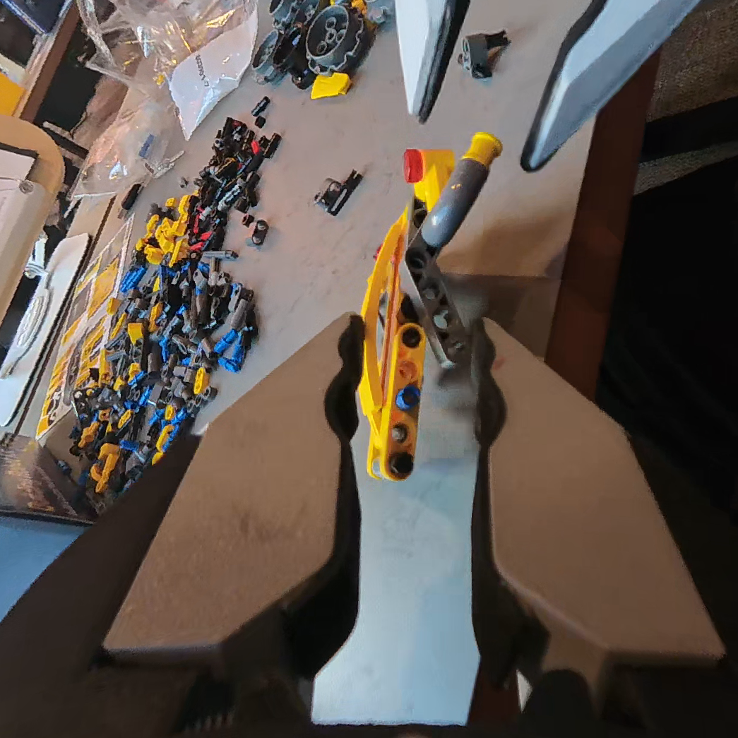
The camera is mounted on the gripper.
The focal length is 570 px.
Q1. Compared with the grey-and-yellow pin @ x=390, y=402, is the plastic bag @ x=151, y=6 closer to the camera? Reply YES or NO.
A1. NO

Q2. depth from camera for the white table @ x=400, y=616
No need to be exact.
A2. The camera is 0.17 meters from the white table @ x=400, y=616.

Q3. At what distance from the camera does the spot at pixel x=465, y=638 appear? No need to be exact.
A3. 0.15 meters from the camera.

